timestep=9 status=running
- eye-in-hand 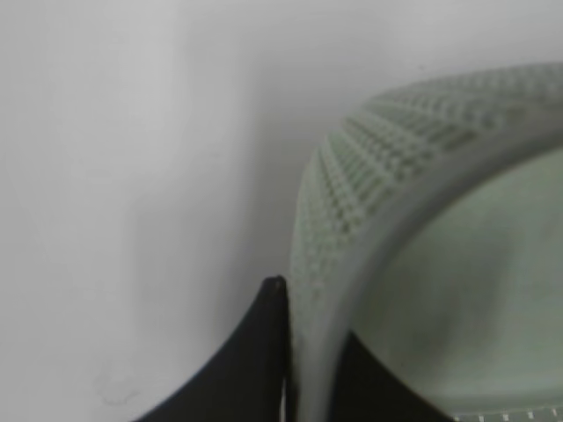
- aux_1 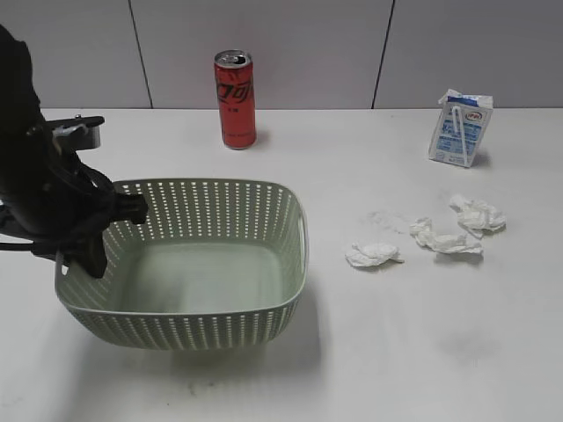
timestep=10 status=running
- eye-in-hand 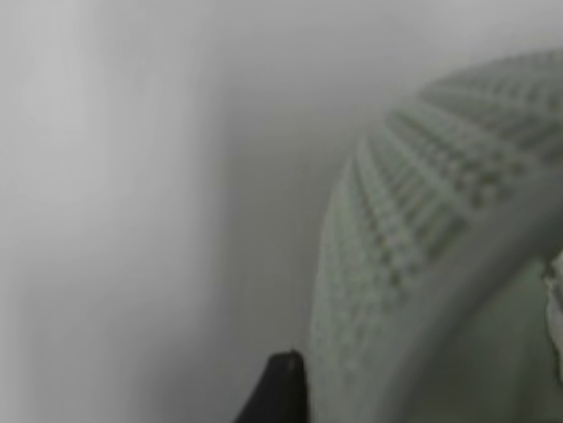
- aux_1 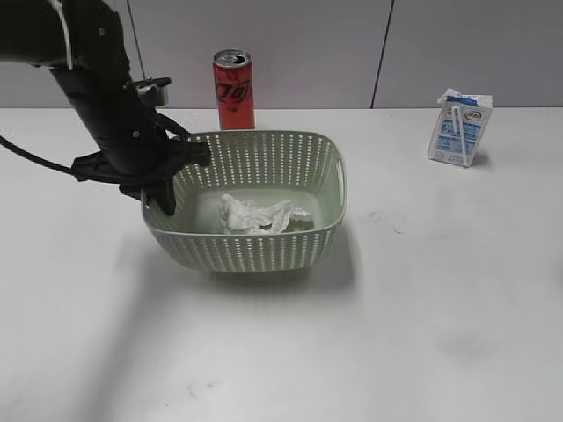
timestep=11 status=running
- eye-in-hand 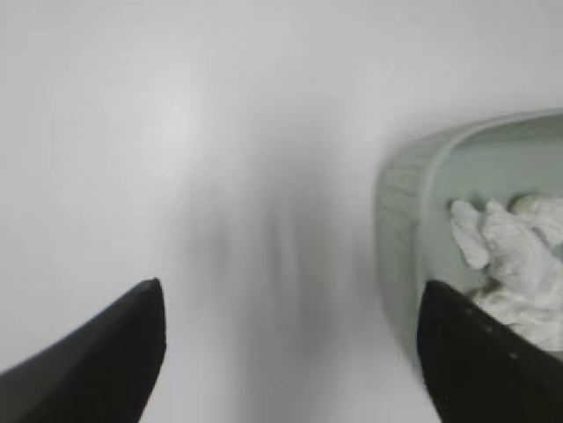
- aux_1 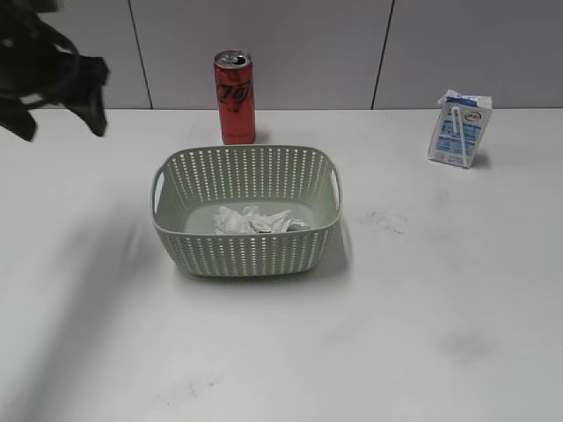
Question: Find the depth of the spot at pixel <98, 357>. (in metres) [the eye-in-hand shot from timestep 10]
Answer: 0.180

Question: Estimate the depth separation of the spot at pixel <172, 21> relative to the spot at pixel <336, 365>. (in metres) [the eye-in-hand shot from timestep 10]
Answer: 0.054

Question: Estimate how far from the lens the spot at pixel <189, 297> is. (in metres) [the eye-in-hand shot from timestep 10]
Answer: 0.180

